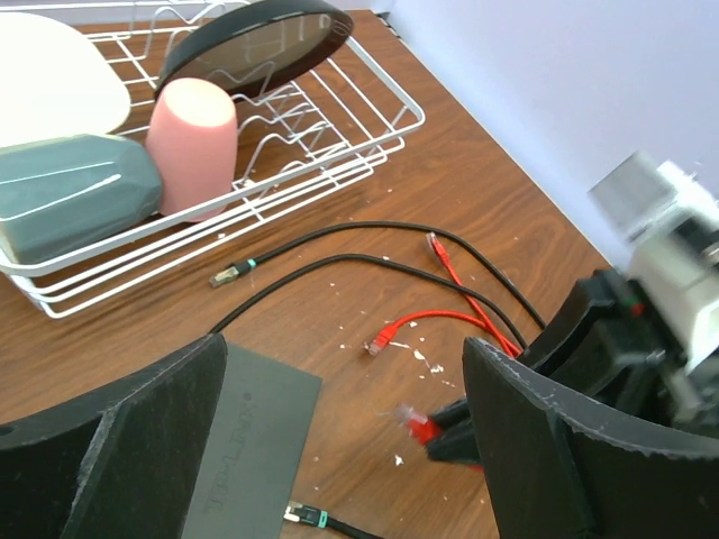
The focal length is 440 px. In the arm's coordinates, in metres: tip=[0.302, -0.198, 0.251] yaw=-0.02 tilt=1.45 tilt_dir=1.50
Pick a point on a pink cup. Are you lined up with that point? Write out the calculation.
Pink cup: at (193, 140)
Where the gripper would land, going straight down: (236, 463)
Error right in the picture ≈ -0.079 m
Error up in the picture ≈ 0.204 m
Picture right, in the arm's axes = (cos(yaw), sin(yaw)) = (cos(-0.02), sin(-0.02)) = (1.000, -0.020)
Picture up, in the arm's axes = (-sin(yaw), cos(yaw)) = (0.020, 1.000)
Move = error right · picture right + error up · picture up = -0.079 · (1.000, -0.020) + 0.204 · (0.020, 1.000) = (-0.075, 0.206) m
Target = tip + move = (0.302, -0.198) + (-0.075, 0.206) = (0.227, 0.008) m
Length of the move = √((-0.075)² + 0.206²) = 0.219 m
Lined up (within 0.02 m)? 0.219 ≥ 0.02, so no
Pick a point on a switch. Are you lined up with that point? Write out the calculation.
Switch: at (243, 438)
Where the gripper would land, going straight down: (236, 463)
Error right in the picture ≈ 0.003 m
Error up in the picture ≈ 0.017 m
Picture right, in the arm's axes = (cos(yaw), sin(yaw)) = (cos(-0.02), sin(-0.02)) = (1.000, -0.020)
Picture up, in the arm's axes = (-sin(yaw), cos(yaw)) = (0.020, 1.000)
Move = error right · picture right + error up · picture up = 0.003 · (1.000, -0.020) + 0.017 · (0.020, 1.000) = (0.003, 0.017) m
Target = tip + move = (0.302, -0.198) + (0.003, 0.017) = (0.305, -0.181) m
Length of the move = √(0.003² + 0.017²) = 0.017 m
Lined up (within 0.02 m)? 0.017 < 0.02, so yes
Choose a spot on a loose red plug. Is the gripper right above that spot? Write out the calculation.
Loose red plug: at (383, 340)
Where the gripper would land, going straight down: (236, 463)
Error right in the picture ≈ 0.122 m
Error up in the picture ≈ 0.119 m
Picture right, in the arm's axes = (cos(yaw), sin(yaw)) = (cos(-0.02), sin(-0.02)) = (1.000, -0.020)
Picture up, in the arm's axes = (-sin(yaw), cos(yaw)) = (0.020, 1.000)
Move = error right · picture right + error up · picture up = 0.122 · (1.000, -0.020) + 0.119 · (0.020, 1.000) = (0.124, 0.117) m
Target = tip + move = (0.302, -0.198) + (0.124, 0.117) = (0.426, -0.081) m
Length of the move = √(0.124² + 0.117²) = 0.170 m
Lined up (within 0.02 m)? 0.170 ≥ 0.02, so no
